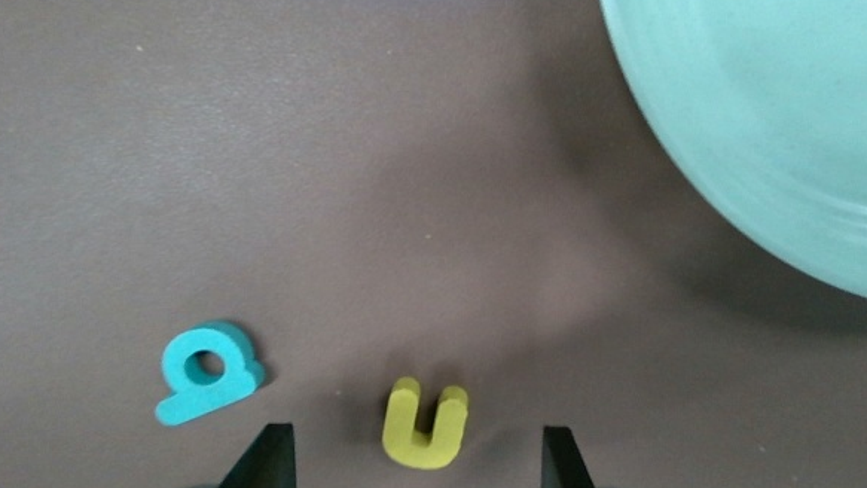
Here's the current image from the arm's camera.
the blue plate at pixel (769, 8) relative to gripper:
Right by 89 mm, up by 120 mm and back by 6 mm
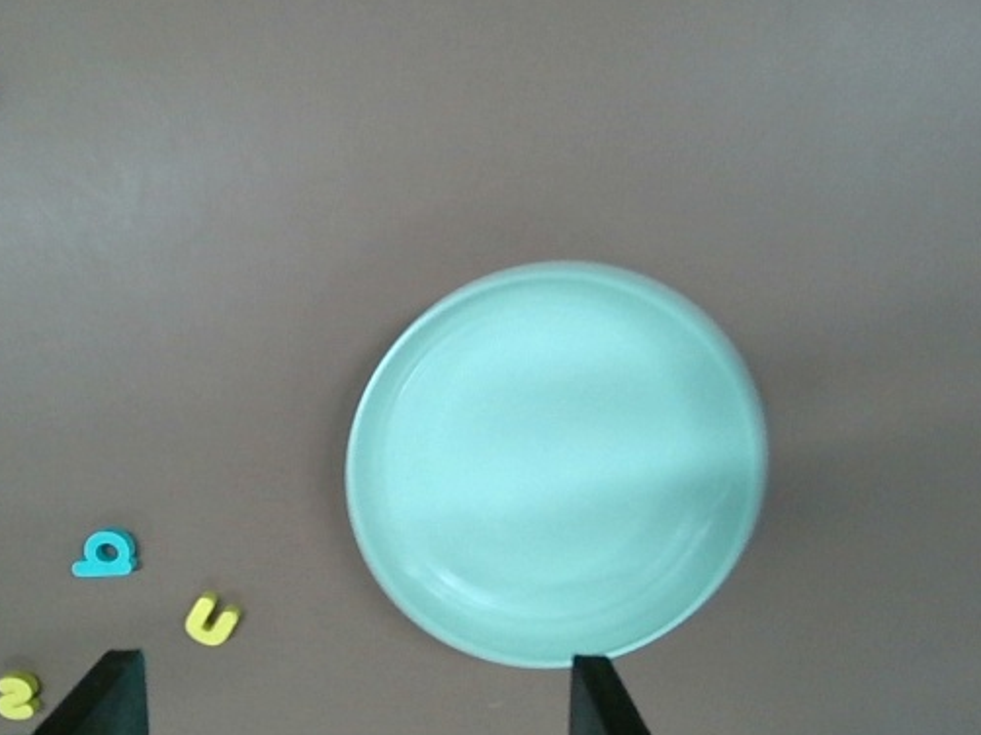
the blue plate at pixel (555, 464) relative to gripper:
Right by 84 mm, up by 2 mm and forward by 220 mm
